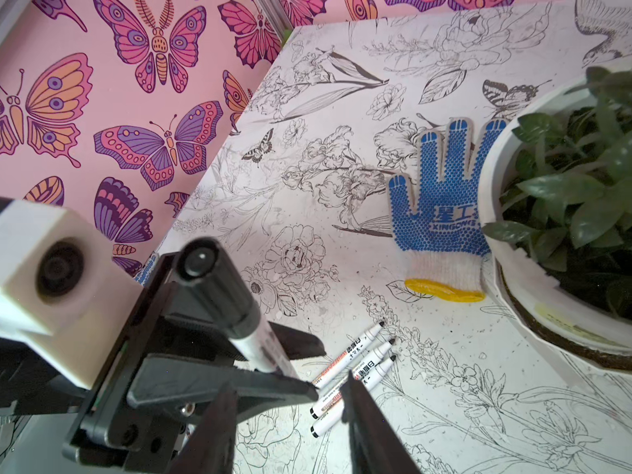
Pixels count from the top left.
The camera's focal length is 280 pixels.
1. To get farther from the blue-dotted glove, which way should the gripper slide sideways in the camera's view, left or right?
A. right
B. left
B.
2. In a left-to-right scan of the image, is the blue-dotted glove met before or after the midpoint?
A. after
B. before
A.
